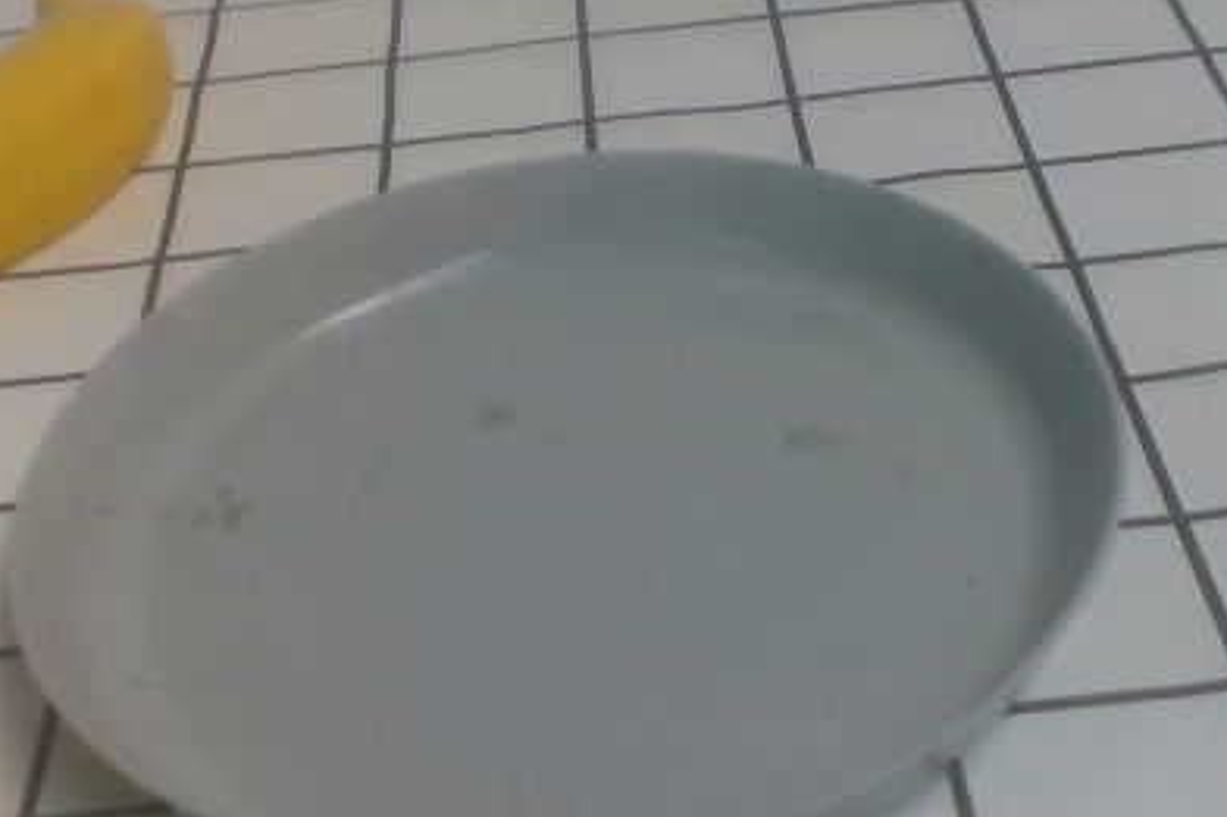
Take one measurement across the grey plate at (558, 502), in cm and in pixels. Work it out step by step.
True size ≈ 18.1 cm
Edge pixels: (11, 557), (1117, 502)
Apparent size = √((1117 - 11)² + (557 - 502)²) = 1107 px
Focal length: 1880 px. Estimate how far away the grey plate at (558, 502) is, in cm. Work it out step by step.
Distance = focal length · true size / apparent size = 1880 · 18.1 / 1107 = 30.7 cm
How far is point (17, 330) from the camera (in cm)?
38.9
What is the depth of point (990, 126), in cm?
42.2
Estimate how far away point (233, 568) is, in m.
0.327
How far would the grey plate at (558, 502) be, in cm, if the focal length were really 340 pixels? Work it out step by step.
Distance = focal length · true size / apparent size = 340 · 18.1 / 1107 = 5.6 cm
